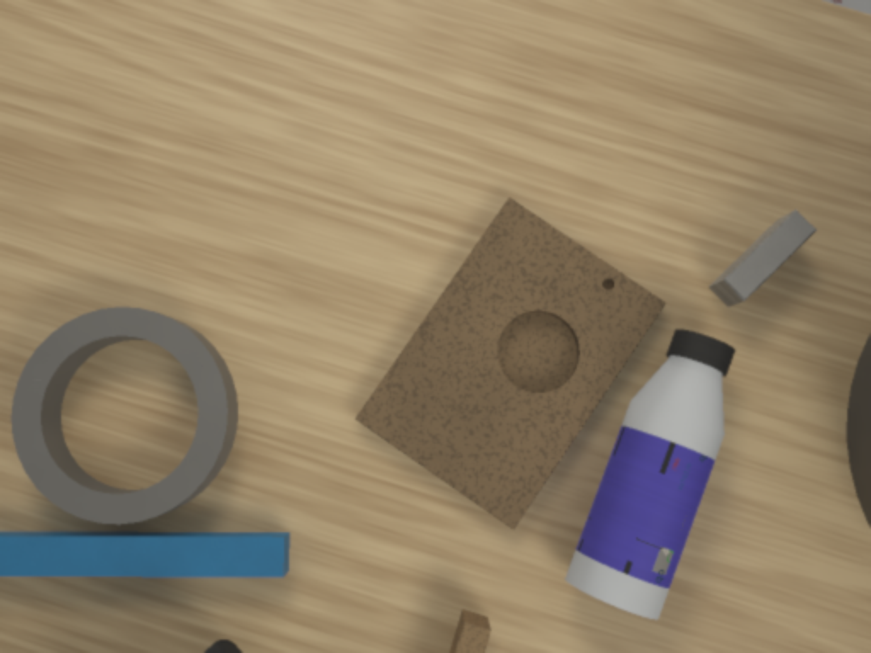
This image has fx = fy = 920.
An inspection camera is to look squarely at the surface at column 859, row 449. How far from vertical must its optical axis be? about 85°
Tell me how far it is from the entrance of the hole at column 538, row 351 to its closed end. about 1 cm
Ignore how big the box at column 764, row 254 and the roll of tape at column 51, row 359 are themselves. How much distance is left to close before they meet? about 25 cm
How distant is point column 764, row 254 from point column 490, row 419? about 16 cm
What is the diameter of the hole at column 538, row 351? about 4 cm
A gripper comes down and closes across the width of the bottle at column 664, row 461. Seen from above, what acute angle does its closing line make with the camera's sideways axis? about 23°
